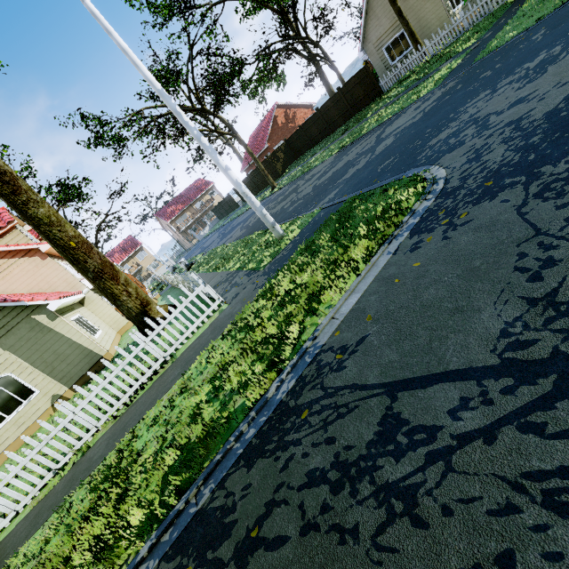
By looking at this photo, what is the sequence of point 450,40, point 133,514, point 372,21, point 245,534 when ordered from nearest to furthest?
point 245,534
point 133,514
point 450,40
point 372,21

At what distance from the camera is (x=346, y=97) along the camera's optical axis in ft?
72.9

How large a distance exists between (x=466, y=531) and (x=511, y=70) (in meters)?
8.83

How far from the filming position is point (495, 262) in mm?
2629

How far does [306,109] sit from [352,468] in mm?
47277

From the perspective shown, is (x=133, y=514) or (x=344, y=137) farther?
(x=344, y=137)

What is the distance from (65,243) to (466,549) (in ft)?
38.7

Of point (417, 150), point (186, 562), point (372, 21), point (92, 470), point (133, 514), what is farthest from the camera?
point (372, 21)

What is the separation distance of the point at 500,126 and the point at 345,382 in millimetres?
4975

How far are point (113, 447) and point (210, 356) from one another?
92.7 inches

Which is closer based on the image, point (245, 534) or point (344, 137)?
point (245, 534)

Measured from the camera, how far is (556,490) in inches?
53.6

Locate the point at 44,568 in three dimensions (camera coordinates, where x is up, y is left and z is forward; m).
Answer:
(-3.71, 3.15, 3.72)

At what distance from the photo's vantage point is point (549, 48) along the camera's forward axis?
5.80 metres

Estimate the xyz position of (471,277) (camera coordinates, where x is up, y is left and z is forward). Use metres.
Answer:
(0.06, -1.77, 2.69)

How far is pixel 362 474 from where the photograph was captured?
6.62 feet

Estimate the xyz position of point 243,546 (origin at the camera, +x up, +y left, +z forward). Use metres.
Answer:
(-2.04, 0.32, 2.22)

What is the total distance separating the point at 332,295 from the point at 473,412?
92.9 inches

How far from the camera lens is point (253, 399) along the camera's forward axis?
11.6ft

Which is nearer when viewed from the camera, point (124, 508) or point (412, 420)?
point (412, 420)

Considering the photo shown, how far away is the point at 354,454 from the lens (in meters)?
2.17

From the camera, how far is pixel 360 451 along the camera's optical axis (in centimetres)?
215

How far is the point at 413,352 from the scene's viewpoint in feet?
8.18
